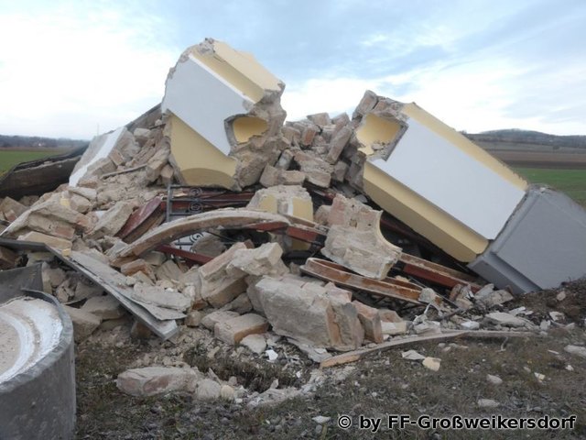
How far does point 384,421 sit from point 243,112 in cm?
417

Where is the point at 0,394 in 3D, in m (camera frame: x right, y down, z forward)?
(-1.34, 0.80, 2.42)

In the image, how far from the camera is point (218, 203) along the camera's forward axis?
21.8 feet

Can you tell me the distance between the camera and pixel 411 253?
670cm

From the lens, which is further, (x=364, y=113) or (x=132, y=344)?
(x=364, y=113)

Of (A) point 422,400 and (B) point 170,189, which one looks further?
(B) point 170,189

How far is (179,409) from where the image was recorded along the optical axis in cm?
338

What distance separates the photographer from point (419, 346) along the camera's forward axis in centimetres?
448

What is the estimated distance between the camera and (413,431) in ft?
10.1

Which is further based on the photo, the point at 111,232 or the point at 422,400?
the point at 111,232

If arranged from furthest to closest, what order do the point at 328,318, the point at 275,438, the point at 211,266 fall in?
the point at 211,266, the point at 328,318, the point at 275,438

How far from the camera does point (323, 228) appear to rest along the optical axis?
5824 mm

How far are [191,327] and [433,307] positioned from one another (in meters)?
2.48

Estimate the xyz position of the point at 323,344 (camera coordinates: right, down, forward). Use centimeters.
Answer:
(25, 103, 435)

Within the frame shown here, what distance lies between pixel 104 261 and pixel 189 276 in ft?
3.01

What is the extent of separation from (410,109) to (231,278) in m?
3.10

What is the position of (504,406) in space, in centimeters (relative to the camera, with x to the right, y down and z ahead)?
(139, 122, 346)

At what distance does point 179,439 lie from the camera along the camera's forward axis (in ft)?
9.97

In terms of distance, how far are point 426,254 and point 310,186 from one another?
5.70ft

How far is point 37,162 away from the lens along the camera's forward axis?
8.50 metres

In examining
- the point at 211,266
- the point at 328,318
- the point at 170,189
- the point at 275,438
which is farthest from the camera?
the point at 170,189

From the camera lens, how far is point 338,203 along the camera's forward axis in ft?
19.4

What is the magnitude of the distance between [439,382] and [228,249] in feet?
8.45
